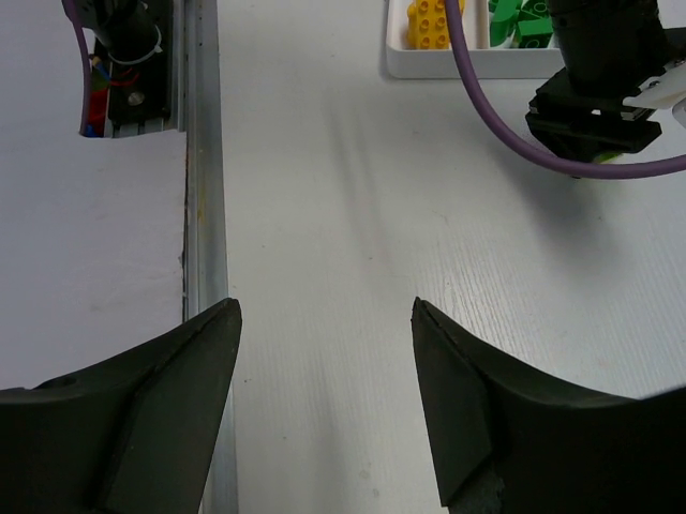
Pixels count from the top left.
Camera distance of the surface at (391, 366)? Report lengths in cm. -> 34.7 centimetres
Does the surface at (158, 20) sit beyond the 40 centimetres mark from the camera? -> yes
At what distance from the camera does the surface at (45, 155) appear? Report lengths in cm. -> 47.0 centimetres
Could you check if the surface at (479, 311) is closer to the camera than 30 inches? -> yes
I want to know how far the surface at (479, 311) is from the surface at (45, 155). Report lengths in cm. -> 49.5 centimetres
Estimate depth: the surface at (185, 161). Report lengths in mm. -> 446 millimetres
